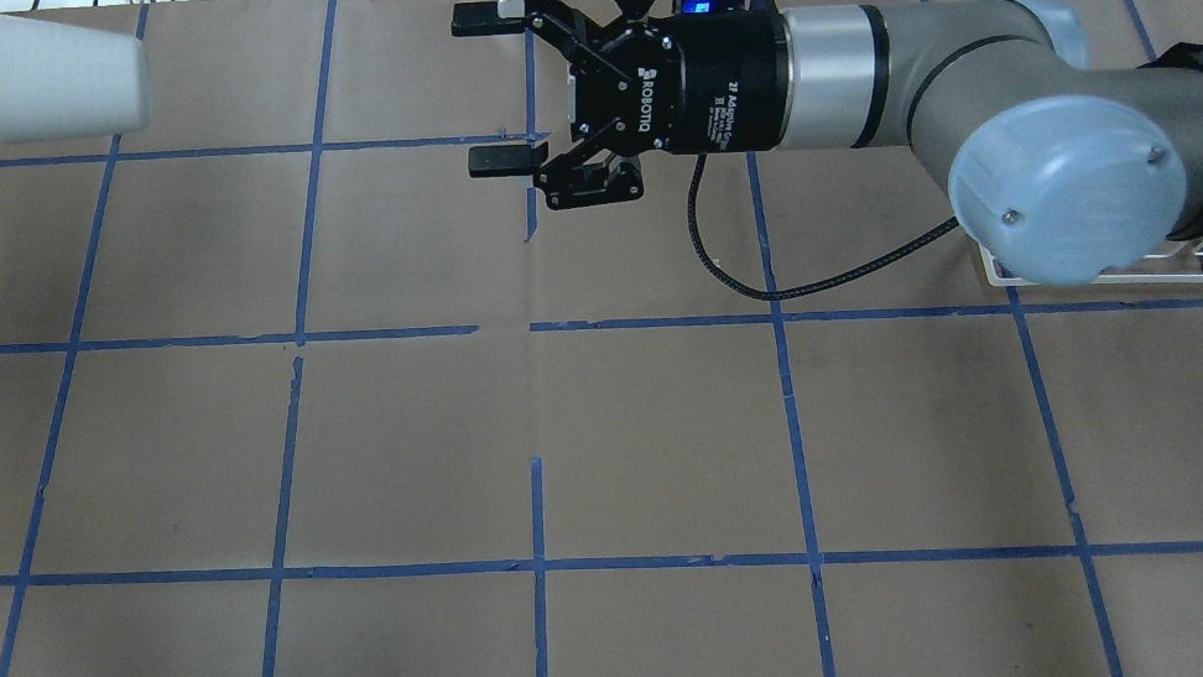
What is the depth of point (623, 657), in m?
0.748
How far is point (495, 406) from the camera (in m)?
0.853
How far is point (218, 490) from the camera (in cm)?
83.1
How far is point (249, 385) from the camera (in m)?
0.874
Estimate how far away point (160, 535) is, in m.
0.812
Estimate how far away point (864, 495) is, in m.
0.798
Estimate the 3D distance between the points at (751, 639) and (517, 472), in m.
0.254
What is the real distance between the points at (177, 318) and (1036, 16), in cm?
79.0
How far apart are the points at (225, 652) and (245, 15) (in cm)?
76.0
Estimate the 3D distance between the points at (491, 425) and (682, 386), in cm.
19.0
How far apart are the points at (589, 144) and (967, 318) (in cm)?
56.0
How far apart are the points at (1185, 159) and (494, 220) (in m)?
0.659
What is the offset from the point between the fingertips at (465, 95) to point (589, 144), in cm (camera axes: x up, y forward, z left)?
-2.7, 0.4, -7.0
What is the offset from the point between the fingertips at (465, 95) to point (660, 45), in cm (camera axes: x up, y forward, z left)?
1.6, -3.8, -10.3
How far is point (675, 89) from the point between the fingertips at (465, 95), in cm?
11.8
